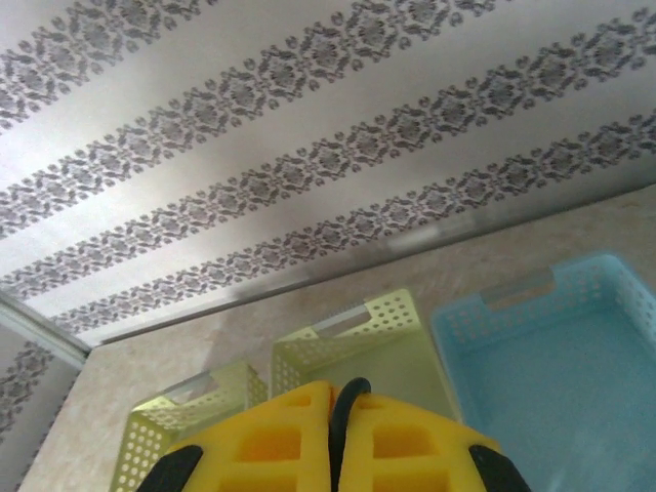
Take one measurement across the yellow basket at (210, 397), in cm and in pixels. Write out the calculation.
Actual size ≈ 21.8 cm
Edges: (117, 460), (250, 368)
Apparent size = sqrt((250 - 117)^2 + (460 - 368)^2) = 162 px
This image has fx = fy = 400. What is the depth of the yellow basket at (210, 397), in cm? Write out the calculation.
Depth = focal length * actual size / apparent size = 400 * 21.8 / 162 = 53.8 cm
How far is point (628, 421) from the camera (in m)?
0.38
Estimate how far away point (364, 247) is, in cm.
69.0
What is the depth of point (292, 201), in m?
0.63
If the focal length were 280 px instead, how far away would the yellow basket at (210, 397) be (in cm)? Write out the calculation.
Depth = focal length * actual size / apparent size = 280 * 21.8 / 162 = 37.7 cm
